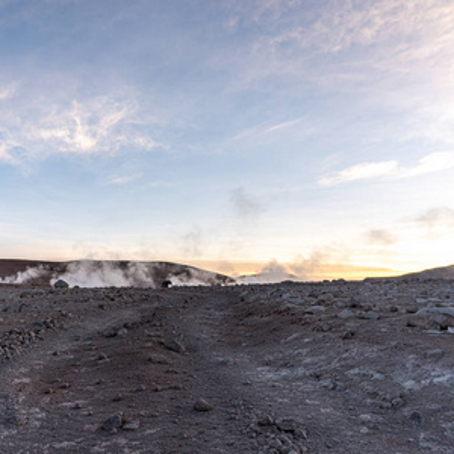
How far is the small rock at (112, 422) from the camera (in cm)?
623.0
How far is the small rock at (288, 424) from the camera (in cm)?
600.0
